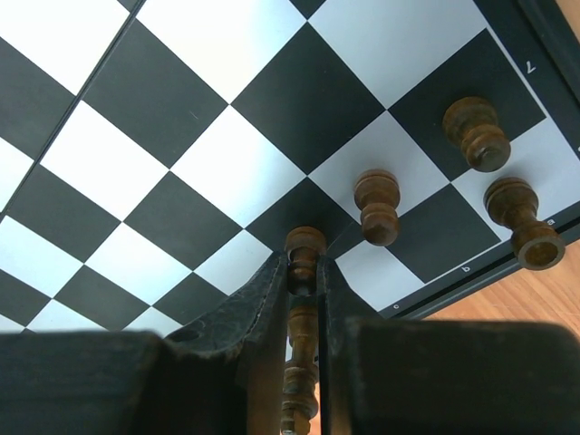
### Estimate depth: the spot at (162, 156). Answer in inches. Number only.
5.6

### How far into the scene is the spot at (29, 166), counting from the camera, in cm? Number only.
15.2

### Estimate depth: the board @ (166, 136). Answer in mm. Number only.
137

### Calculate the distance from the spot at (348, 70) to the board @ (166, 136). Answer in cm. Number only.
6.6

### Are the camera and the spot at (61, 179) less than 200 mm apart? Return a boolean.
True

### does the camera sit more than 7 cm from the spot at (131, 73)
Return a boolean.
True

